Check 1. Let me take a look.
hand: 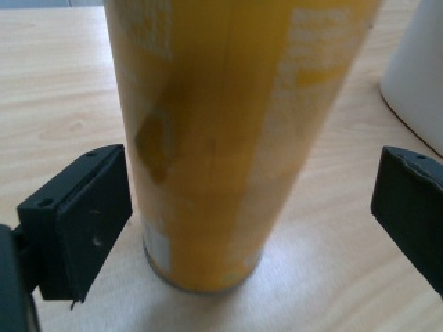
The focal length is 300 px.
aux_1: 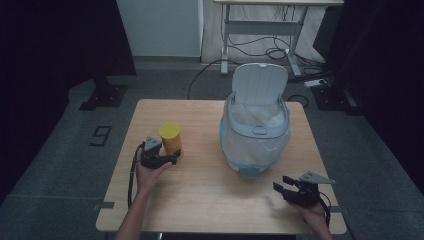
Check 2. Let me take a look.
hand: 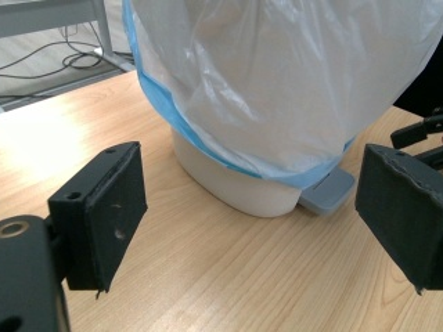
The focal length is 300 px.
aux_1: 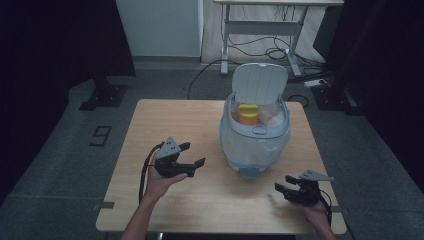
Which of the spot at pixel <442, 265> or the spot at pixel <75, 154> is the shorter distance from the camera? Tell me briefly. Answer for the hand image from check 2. The spot at pixel <442, 265> is closer to the camera.
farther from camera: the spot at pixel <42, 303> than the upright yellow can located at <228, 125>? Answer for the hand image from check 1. Yes.
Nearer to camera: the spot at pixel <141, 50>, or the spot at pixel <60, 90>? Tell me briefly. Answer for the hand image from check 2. I'd say the spot at pixel <141, 50>.
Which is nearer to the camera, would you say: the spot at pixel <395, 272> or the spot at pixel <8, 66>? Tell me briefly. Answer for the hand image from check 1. The spot at pixel <395, 272> sits closer.
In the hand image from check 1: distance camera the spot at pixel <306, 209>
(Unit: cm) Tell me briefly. I'd estimate 19.0 cm.
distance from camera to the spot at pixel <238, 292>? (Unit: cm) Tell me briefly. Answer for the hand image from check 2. Its depth is about 24.9 cm.
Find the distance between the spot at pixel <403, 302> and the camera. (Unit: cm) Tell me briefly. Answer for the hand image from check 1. Somewhere near 15.7 cm.
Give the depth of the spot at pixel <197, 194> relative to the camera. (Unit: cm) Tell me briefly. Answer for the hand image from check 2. Close to 32.8 cm.
